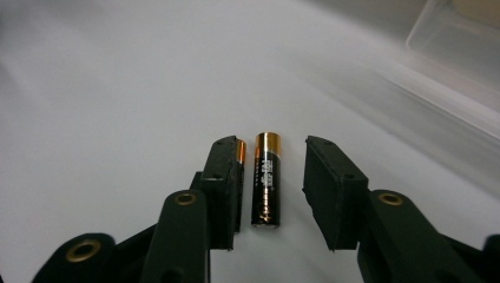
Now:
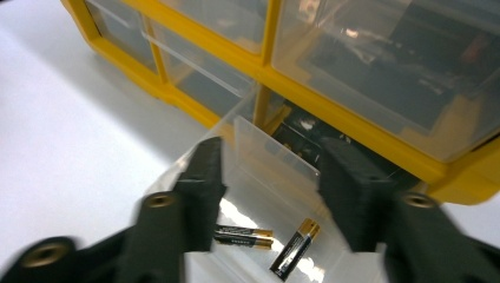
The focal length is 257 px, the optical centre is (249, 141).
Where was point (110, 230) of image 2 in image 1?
[286, 80]
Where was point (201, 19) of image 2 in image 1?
out of view
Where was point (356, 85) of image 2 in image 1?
out of view
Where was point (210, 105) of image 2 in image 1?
out of view
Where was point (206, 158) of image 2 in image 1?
on the gripper
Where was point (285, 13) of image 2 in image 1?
out of view
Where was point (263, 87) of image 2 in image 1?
out of view
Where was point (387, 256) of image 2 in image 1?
on the gripper
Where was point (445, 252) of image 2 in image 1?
on the gripper
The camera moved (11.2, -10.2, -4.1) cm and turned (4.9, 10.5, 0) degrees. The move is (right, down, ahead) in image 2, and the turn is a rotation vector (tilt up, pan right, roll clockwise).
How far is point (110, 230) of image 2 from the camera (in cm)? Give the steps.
In image 1: (286, 80)
Lens distortion: small
Without the rotation = (286, 80) rotated by (-4.9, -10.5, 0) degrees = (238, 103)
Disparity in x = 238 - 110 = 128 px
Pixels from centre = 238 - 249 = -11 px
Depth = (focal length · move right - pixels from centre · move ahead) / disparity = (257 · 11.2 - (-11) · (-4.1)) / 128 = (2878.4 - 45.1) / 128 = 2833.3 / 128 = 22.1 cm
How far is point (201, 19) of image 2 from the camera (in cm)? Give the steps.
In image 1: out of view, so can't triangulate
Depth ≈ 17.8 cm
